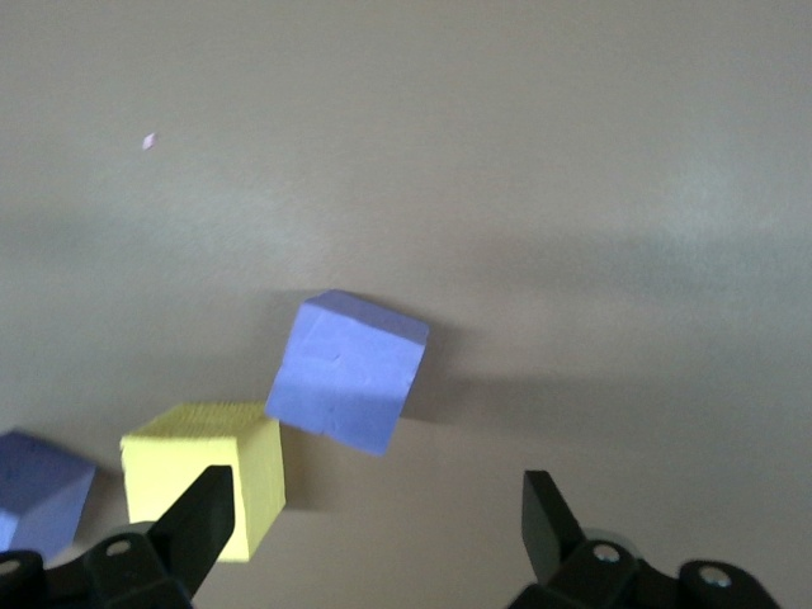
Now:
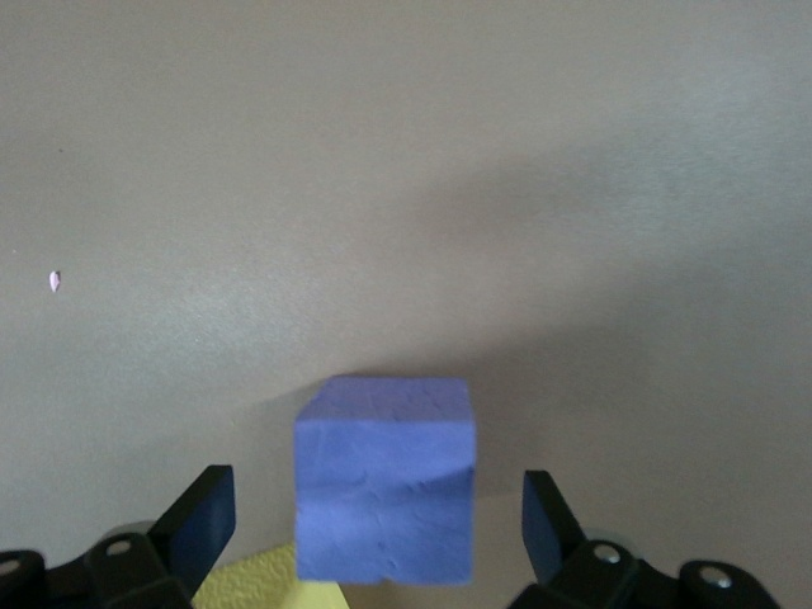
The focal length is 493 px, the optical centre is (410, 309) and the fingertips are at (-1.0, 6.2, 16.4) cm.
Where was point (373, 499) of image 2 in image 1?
[337, 375]
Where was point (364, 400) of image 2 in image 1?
[354, 309]
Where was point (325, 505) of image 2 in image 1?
[302, 368]
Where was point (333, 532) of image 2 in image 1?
[301, 389]
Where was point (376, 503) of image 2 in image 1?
[338, 378]
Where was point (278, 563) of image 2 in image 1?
[245, 409]
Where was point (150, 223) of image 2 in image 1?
[237, 125]
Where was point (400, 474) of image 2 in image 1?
[362, 365]
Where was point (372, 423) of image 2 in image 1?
[356, 322]
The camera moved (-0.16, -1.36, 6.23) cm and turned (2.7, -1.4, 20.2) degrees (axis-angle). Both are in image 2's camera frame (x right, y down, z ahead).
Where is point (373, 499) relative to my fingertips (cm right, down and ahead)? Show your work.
In image 1: (337, 375)
Lens distortion: small
With the camera's turn undone = (337, 375) rotated by (-2.7, 1.4, -20.2) degrees = (380, 417)
Parallax in y = 417 − 499 = -82 px
Pixels from centre = 417 − 309 = 108 px
Depth = (focal length × move down − pixels from centre × move ahead) / parallax = (493 × (-1.36) − 108 × 6.23) / (-82) = (-670.48 − 672.84) / (-82) = -1343.32 / (-82) = 16.4 cm
Right of the camera = (x − centre x) × depth / focal length = (373 − 410) × 16.4 / 493 = -1.2 cm
Down from the camera = (y − centre y) × depth / focal length = (499 − 309) × 16.4 / 493 = 6.3 cm
From the fingertips = (right, down, depth) − fingertips = (-1.2, 6.3, 16.4) − (-1.0, 6.2, 16.4) = (-0.2, 0.1, 0.0) cm
If I closed now, would that point be between the fingertips? yes
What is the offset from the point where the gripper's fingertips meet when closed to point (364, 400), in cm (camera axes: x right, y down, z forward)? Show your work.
In image 1: (354, 309)
Lens distortion: small
With the camera's turn undone = (354, 309) rotated by (-2.7, 1.4, -20.2) degrees = (373, 349)
Parallax in y = 349 − 400 = -51 px
Pixels from centre = 349 − 309 = 40 px
Depth = (focal length × move down − pixels from centre × move ahead) / parallax = (493 × (-1.36) − 40 × 6.23) / (-51) = (-670.48 − 249.2) / (-51) = -919.68 / (-51) = 18.0 cm
Right of the camera = (x − centre x) × depth / focal length = (364 − 410) × 18.0 / 493 = -1.7 cm
Down from the camera = (y − centre y) × depth / focal length = (400 − 309) × 18.0 / 493 = 3.3 cm
From the fingertips = (right, down, depth) − fingertips = (-1.7, 3.3, 18.0) − (-1.0, 6.2, 16.4) = (-0.7, -2.9, 1.6) cm
If I closed now, would that point be between the fingertips? no
